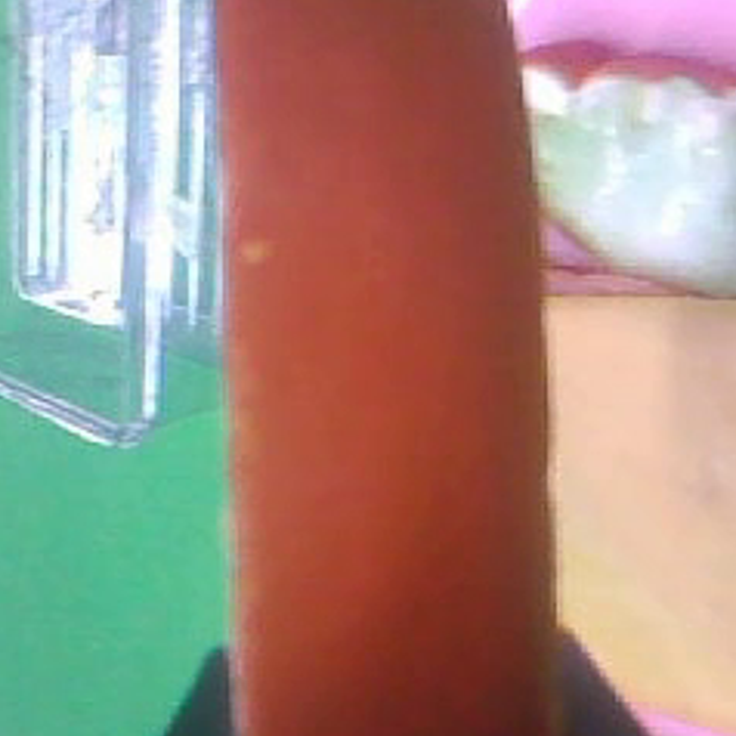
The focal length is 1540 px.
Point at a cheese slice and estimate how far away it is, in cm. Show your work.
Position in the image: (712, 598)
Opposite edges: (704, 301), (734, 733)
Size in the image = √((734 − 704)² + (733 − 301)²) = 433 px
True size ≈ 7.8 cm
Distance = focal length × true size / size in the image = 1540 × 7.8 / 433 = 27.7 cm
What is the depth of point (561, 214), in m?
0.290
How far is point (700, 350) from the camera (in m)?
0.266
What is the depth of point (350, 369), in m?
0.081
